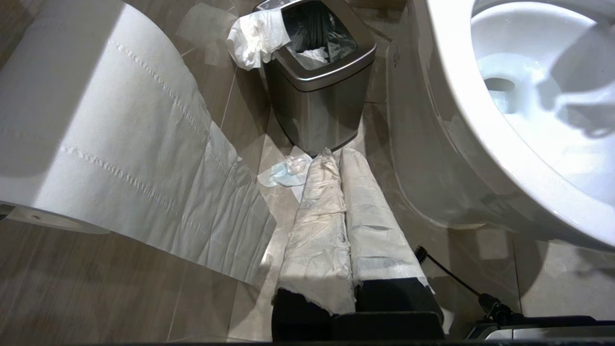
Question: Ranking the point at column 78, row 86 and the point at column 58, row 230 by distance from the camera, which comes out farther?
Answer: the point at column 58, row 230

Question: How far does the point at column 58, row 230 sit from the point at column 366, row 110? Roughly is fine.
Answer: about 77 centimeters

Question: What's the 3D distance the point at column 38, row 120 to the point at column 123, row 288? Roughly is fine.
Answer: about 24 centimeters

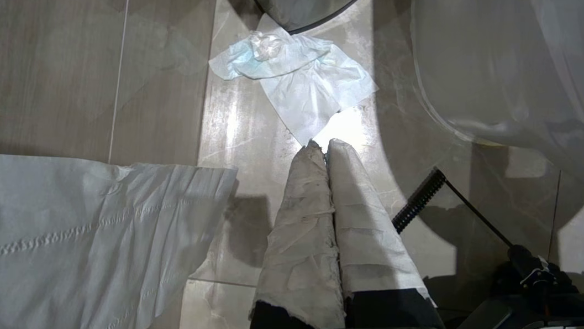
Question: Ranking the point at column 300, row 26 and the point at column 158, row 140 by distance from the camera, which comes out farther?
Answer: the point at column 300, row 26

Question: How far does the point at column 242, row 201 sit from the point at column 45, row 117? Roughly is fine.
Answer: about 37 centimeters

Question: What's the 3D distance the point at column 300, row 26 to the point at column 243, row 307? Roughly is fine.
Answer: about 48 centimeters

